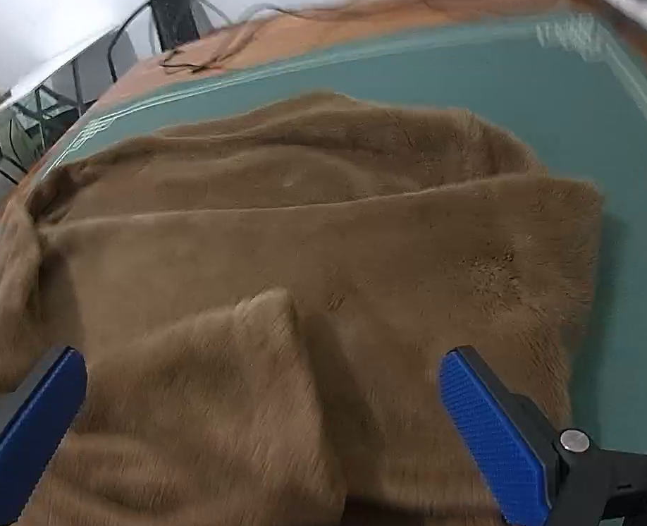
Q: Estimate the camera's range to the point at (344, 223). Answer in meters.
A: Looks like 0.241 m.
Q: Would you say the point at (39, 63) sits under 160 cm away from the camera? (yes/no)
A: no
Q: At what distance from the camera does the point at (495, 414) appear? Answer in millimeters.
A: About 84 mm from the camera.
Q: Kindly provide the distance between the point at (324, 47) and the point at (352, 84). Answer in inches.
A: My estimate is 4.8 in.
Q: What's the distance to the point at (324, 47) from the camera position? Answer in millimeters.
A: 479 mm, roughly.
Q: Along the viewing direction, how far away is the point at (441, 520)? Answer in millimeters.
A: Maybe 135 mm.
